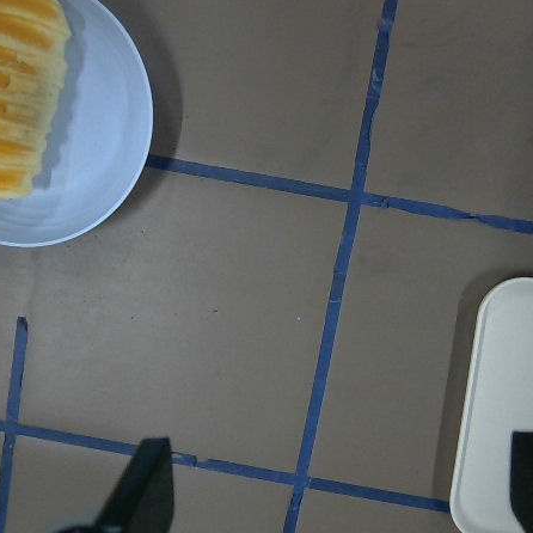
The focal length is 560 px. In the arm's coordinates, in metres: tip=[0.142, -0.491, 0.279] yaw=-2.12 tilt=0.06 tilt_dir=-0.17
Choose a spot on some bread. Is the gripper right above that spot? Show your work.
Bread: pixel (16, 66)
Going straight down, the gripper lands at: (321, 300)
Error right in the image ≈ -0.209 m
Error up in the image ≈ 0.175 m
Image right, in the arm's axes = (cos(yaw), sin(yaw)) = (cos(-2.12), sin(-2.12)) = (-0.522, -0.853)
Image up, in the arm's axes = (-sin(yaw), cos(yaw)) = (0.853, -0.522)
Move = error right * image right + error up * image up = -0.209 * (-0.522, -0.853) + 0.175 * (0.853, -0.522) = (0.258, 0.087) m
New position = tip + move = (0.142, -0.491) + (0.258, 0.087) = (0.400, -0.404) m
Length of the move = sqrt(0.258^2 + 0.087^2) = 0.272 m
Lined up (within 0.02 m)? 0.272 >= 0.02, so no
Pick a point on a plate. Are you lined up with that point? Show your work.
Plate: pixel (98, 139)
Going straight down, the gripper lands at: (321, 300)
Error right in the image ≈ -0.170 m
Error up in the image ≈ 0.130 m
Image right, in the arm's axes = (cos(yaw), sin(yaw)) = (cos(-2.12), sin(-2.12)) = (-0.522, -0.853)
Image up, in the arm's axes = (-sin(yaw), cos(yaw)) = (0.853, -0.522)
Move = error right * image right + error up * image up = -0.170 * (-0.522, -0.853) + 0.130 * (0.853, -0.522) = (0.200, 0.077) m
New position = tip + move = (0.142, -0.491) + (0.200, 0.077) = (0.342, -0.414) m
Length of the move = sqrt(0.200^2 + 0.077^2) = 0.214 m
Lined up (within 0.02 m)? 0.214 >= 0.02, so no
